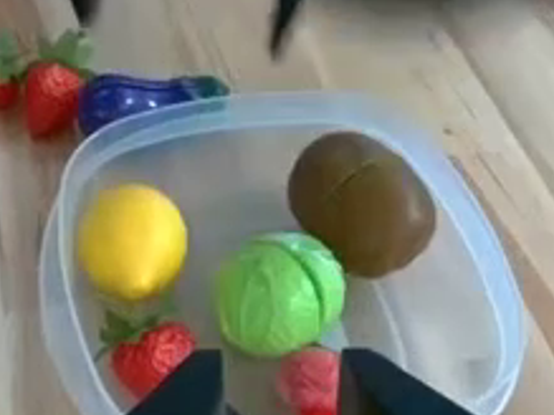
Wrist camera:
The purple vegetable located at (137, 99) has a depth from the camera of 39 cm.
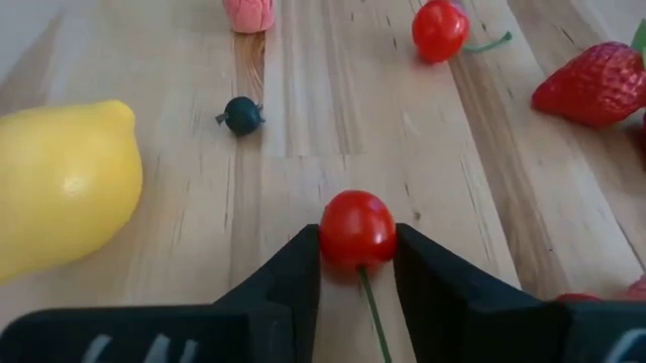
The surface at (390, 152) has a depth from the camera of 13 cm.
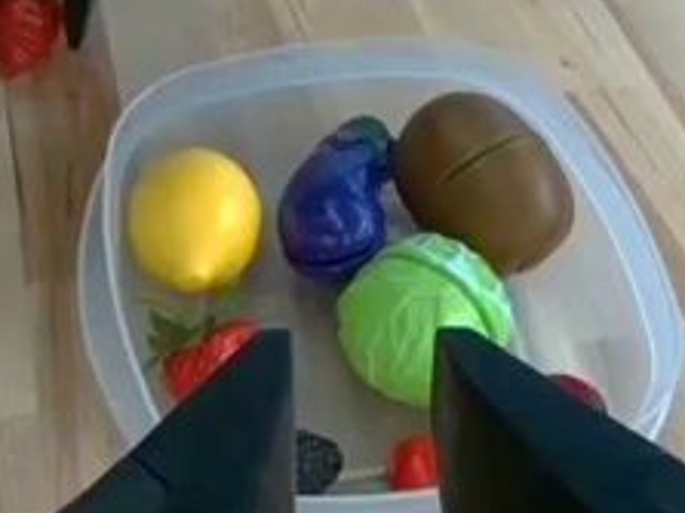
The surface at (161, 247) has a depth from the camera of 31 cm.
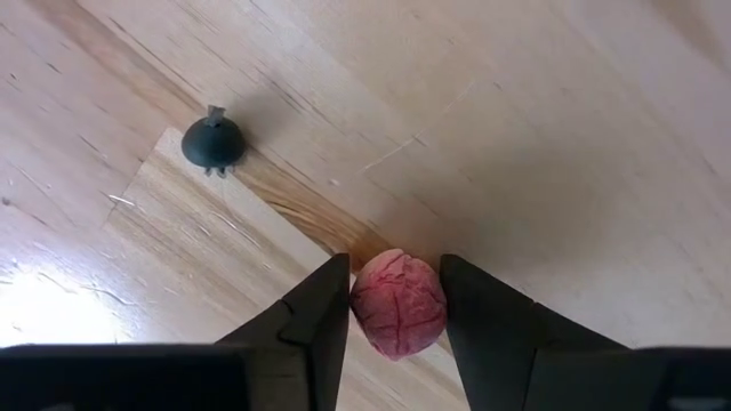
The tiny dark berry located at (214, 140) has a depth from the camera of 9 cm.
